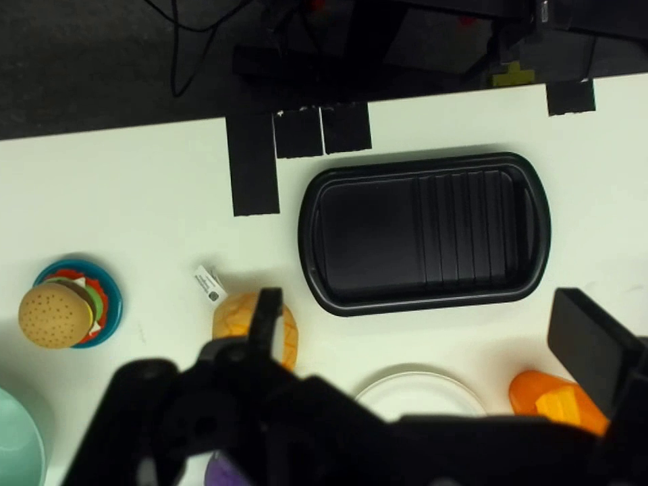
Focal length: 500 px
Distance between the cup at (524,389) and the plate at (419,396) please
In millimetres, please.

109 millimetres

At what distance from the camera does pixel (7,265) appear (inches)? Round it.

21 inches

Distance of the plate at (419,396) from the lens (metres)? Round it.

0.55 metres

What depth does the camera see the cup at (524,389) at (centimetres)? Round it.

52 centimetres

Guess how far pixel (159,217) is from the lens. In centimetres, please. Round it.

53 centimetres

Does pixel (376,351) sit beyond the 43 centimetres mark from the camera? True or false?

true

